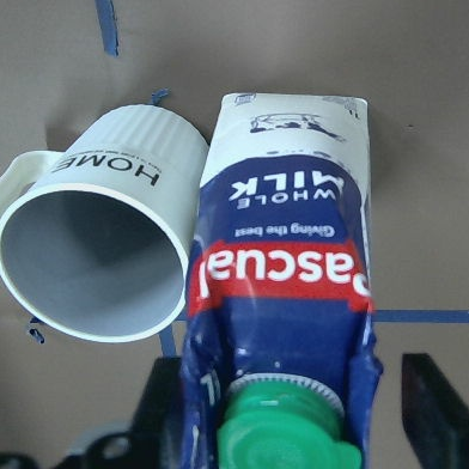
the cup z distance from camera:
301 mm
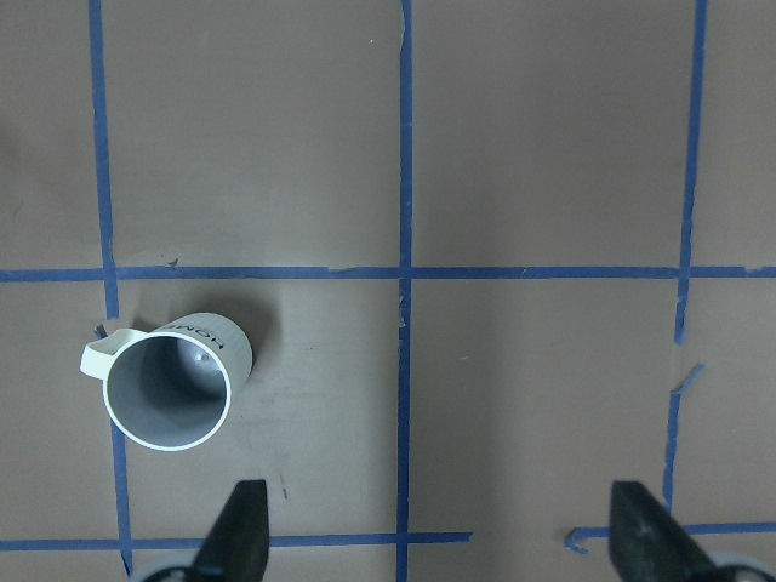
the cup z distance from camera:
465 mm
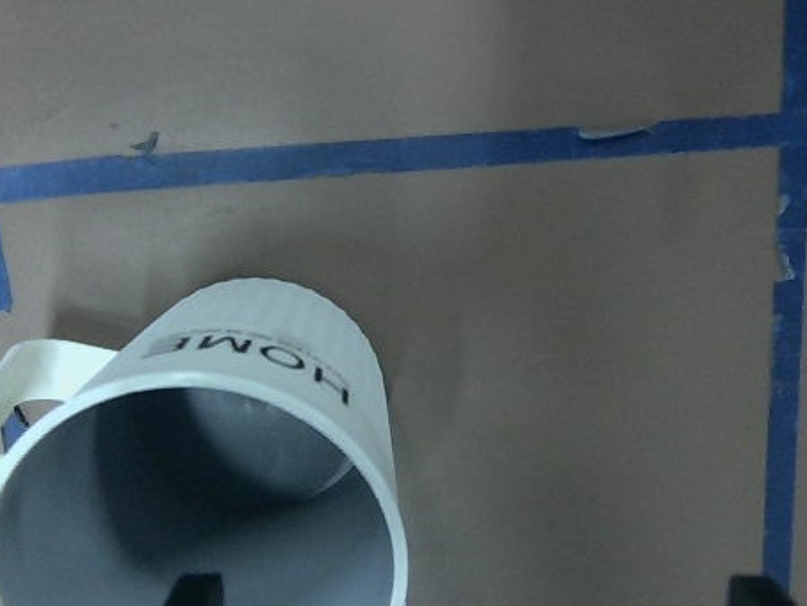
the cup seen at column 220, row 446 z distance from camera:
258 mm
